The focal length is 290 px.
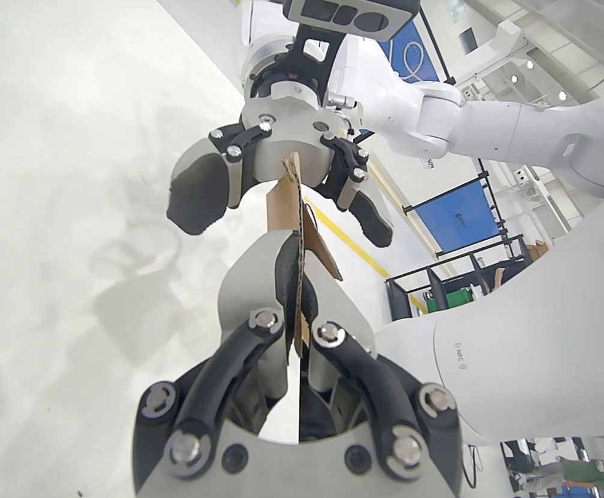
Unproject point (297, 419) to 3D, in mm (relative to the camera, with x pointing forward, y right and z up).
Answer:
(382, -6, -233)

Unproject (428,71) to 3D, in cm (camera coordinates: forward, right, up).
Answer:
(269.4, 119.8, 168.4)

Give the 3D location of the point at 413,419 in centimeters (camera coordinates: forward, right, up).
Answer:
(6.4, 2.6, -3.9)

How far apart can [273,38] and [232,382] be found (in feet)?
0.870

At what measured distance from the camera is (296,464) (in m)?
0.055

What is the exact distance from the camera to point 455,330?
17.34 inches

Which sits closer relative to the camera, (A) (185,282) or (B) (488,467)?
(A) (185,282)

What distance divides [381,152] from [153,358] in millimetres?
3727

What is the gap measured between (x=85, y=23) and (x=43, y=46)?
0.083 m

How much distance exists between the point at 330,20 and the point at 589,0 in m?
5.919

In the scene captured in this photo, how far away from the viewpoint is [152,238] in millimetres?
307

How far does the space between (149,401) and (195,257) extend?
0.293 metres

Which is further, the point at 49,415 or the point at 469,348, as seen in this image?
the point at 469,348

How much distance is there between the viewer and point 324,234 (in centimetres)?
199.2

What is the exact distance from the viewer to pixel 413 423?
62 mm

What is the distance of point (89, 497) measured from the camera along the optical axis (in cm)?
18.2

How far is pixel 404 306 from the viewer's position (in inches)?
98.24

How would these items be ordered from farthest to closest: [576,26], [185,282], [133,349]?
[576,26] > [185,282] > [133,349]

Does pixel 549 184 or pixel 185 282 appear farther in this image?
pixel 549 184

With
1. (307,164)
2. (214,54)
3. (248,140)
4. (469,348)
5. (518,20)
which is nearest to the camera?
(248,140)

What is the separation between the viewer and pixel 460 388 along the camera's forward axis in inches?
15.91

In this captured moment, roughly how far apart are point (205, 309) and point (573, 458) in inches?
234.78

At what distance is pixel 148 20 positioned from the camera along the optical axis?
42.3cm
